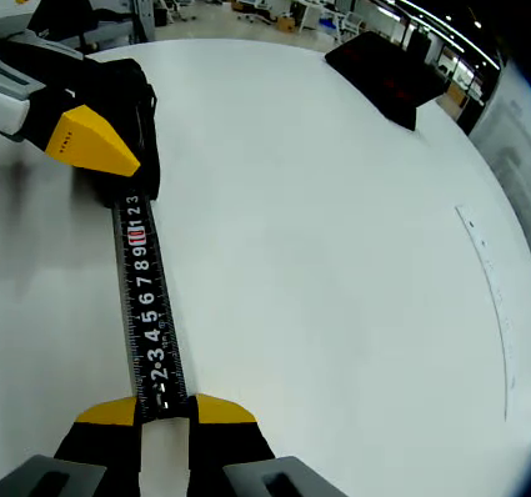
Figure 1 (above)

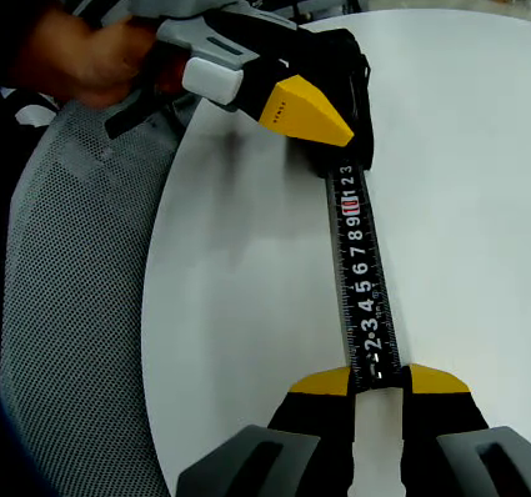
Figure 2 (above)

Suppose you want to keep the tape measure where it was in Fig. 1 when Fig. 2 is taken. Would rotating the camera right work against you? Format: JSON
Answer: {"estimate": "no"}
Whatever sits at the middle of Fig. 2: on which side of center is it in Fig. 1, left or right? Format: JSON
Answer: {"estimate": "left"}
